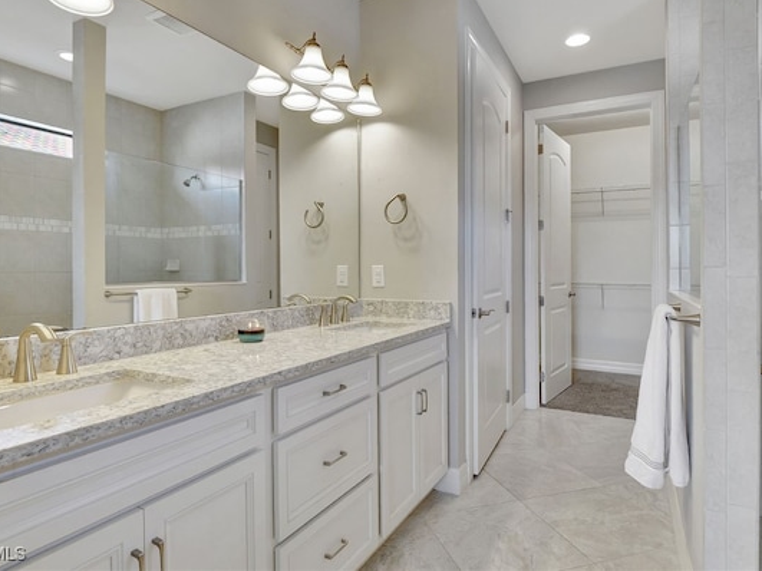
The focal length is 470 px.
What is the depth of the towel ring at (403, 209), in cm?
249.3
